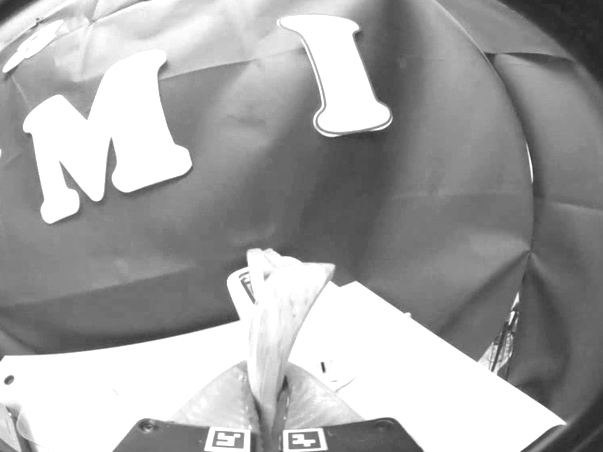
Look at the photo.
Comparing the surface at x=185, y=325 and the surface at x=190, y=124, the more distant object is the surface at x=185, y=325.
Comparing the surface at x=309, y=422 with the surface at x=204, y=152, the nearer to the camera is the surface at x=309, y=422.
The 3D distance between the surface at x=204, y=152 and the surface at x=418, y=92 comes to 437 millimetres.
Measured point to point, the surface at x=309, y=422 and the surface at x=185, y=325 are 494 millimetres apart.
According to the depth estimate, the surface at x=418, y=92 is 437 millimetres from the camera.
